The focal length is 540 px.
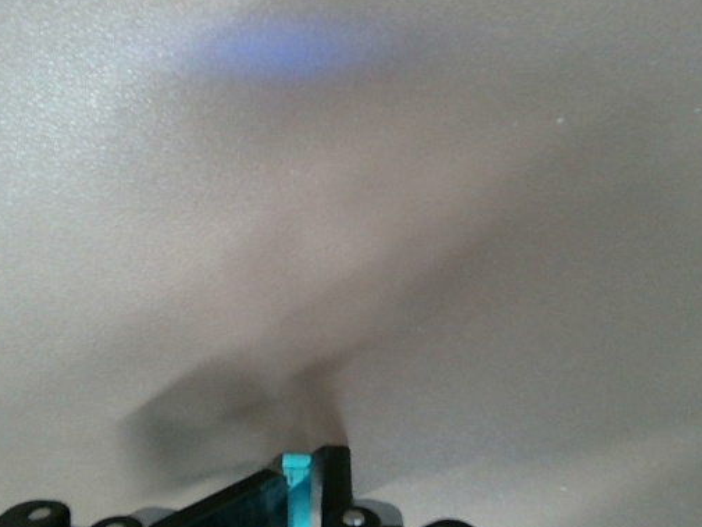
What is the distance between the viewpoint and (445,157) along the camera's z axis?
130 millimetres

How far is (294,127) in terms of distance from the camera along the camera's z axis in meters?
0.125

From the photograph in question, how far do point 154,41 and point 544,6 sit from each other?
0.086m

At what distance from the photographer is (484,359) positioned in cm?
14.8

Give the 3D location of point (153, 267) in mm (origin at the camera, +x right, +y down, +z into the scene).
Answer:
(-49, 1, 133)

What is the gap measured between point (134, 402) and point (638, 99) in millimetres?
150

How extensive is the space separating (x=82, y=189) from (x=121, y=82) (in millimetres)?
27

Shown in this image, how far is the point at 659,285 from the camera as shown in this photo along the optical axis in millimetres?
144

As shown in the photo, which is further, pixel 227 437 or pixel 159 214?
pixel 227 437

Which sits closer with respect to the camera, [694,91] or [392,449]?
[694,91]

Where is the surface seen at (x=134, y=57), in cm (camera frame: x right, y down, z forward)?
(-4.8, -4.5, 11.8)

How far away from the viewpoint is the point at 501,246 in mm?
138

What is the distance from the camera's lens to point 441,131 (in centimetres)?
12.8

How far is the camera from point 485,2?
0.119 meters

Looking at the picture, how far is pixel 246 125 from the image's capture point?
12.4 centimetres

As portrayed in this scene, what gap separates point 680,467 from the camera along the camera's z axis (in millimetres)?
164

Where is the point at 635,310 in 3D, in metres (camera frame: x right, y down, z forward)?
(0.077, 0.013, 0.146)

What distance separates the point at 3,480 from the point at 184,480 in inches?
2.05

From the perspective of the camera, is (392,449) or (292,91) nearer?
(292,91)

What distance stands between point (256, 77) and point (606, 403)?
0.428 feet
